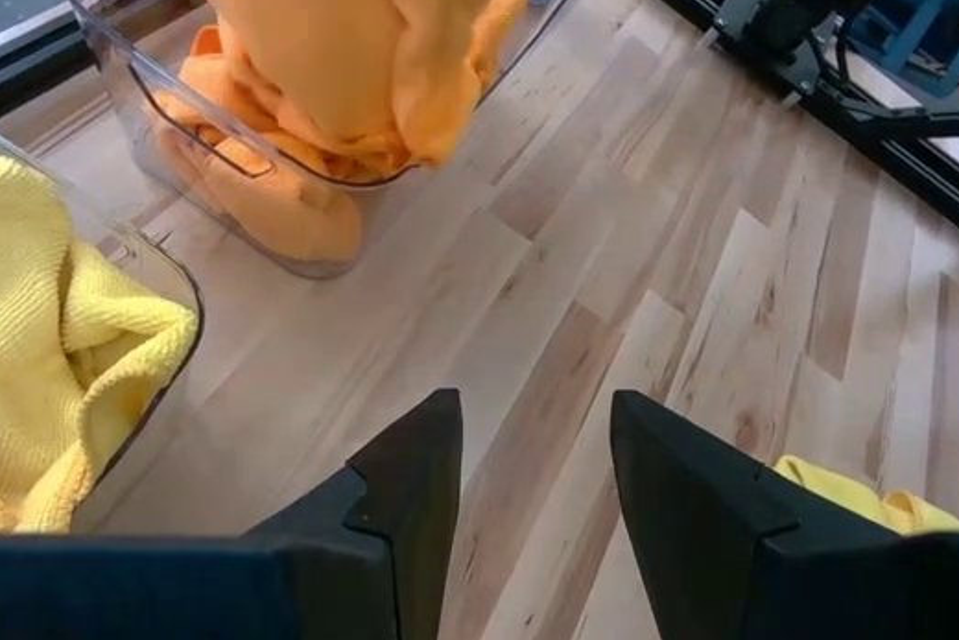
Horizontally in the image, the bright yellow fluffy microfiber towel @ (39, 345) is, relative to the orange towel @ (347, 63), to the left.
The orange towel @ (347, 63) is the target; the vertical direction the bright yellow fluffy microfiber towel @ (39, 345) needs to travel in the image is up.
